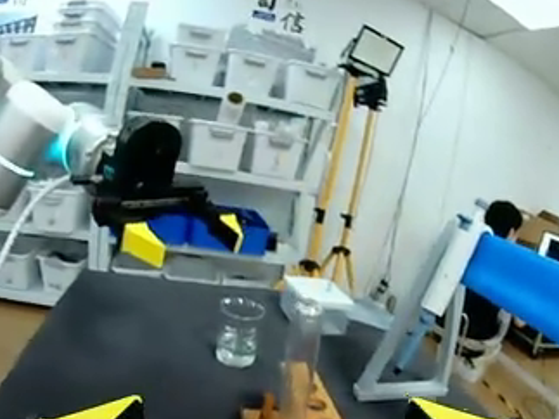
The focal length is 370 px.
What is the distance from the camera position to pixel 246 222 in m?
2.230

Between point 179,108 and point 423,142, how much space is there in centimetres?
181.3

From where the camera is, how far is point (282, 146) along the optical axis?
1.912m

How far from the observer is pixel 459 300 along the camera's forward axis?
45.4 centimetres

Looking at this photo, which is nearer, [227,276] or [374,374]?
[374,374]

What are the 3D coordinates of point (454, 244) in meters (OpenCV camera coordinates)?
(0.201, 0.034, 0.385)

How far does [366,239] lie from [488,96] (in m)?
1.773

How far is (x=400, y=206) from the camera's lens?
8.936 ft

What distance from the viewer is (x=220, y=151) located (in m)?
1.802

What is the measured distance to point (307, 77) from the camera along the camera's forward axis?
1899 mm

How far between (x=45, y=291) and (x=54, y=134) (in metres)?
1.869

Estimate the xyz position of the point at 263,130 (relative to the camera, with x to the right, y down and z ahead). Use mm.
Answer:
(-80, -413, 1876)

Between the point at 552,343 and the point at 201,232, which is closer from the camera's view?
the point at 201,232

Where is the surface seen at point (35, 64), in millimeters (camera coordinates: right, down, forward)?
(-1330, -876, 1595)

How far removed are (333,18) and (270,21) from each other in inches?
18.09

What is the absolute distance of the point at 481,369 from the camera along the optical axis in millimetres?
1858

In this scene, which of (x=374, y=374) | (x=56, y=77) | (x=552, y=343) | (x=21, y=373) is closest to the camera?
(x=21, y=373)

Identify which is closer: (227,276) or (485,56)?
(227,276)

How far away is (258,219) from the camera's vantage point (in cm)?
226.4

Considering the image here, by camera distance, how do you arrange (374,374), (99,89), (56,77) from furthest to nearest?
1. (99,89)
2. (56,77)
3. (374,374)

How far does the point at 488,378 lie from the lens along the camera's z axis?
2032 mm

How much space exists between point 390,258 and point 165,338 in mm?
2500

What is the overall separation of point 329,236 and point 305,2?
5.677ft
